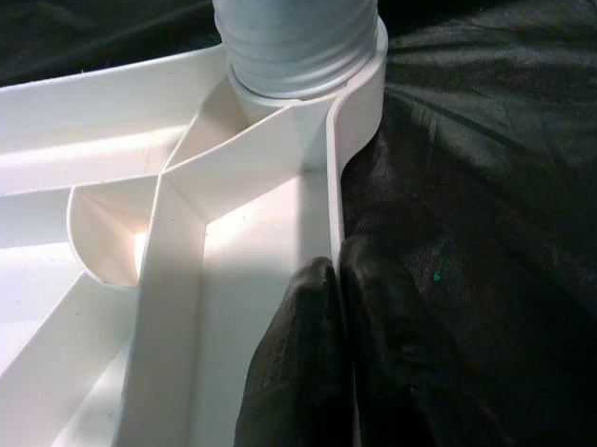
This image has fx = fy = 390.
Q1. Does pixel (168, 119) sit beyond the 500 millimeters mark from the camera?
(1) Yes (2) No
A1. 2

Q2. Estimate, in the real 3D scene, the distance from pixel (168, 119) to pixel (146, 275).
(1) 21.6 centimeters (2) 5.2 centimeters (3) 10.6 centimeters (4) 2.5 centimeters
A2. 3

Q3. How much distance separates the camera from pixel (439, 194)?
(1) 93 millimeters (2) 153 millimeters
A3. 2

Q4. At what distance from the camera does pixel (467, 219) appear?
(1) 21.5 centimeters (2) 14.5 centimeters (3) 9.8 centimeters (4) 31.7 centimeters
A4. 2

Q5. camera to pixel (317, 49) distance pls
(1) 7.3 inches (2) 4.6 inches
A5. 2

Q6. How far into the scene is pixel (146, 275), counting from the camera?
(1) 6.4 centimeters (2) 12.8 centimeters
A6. 2

